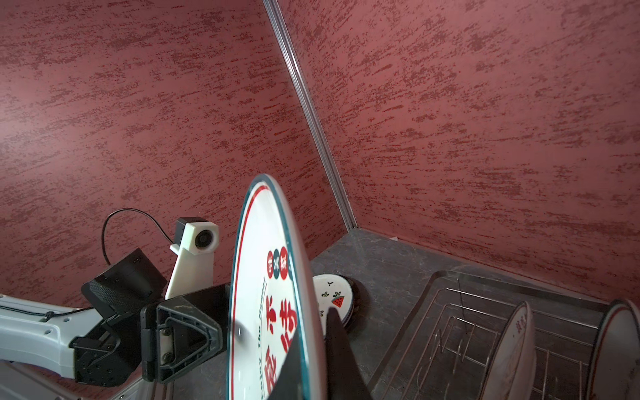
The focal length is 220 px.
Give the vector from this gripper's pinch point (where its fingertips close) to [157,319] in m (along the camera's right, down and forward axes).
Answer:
(-0.147, 0.059, 0.116)

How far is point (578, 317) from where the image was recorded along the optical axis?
0.366m

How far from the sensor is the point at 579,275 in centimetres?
40.0

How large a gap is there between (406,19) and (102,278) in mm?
615

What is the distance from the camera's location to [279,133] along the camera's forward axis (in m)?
0.811

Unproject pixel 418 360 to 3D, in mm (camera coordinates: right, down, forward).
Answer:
(183, 279, 402)

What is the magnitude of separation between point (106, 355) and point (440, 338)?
1.673ft

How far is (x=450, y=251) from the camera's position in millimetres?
613

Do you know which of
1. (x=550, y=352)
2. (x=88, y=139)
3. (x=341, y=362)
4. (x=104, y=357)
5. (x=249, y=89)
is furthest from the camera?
(x=249, y=89)

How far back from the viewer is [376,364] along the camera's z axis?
425 millimetres

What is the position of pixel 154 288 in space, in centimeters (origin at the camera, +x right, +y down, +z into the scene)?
(-20.3, 11.0, 28.1)

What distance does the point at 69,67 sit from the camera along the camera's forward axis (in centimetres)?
54.5

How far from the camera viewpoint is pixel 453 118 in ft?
1.467

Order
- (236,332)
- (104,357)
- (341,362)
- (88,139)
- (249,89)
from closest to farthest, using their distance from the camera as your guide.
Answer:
(341,362) < (236,332) < (104,357) < (88,139) < (249,89)

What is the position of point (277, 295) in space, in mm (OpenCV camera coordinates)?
(-25, 62, 146)

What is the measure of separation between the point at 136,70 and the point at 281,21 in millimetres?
460

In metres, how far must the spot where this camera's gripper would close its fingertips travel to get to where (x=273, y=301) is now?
0.067

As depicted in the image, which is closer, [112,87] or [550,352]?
[550,352]

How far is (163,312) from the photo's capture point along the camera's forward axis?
0.212 m

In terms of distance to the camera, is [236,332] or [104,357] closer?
[236,332]

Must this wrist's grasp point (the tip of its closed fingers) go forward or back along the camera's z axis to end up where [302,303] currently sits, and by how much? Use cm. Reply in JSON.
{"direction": "back", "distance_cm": 2.7}

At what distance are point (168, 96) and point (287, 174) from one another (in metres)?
0.418

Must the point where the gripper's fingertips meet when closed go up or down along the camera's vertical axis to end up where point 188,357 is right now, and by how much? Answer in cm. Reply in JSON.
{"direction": "down", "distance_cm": 8.7}

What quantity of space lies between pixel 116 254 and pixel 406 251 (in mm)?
816

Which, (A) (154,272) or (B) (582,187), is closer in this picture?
(A) (154,272)

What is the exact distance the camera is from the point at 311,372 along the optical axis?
0.197ft

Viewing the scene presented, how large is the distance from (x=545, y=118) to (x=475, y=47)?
5.90 inches
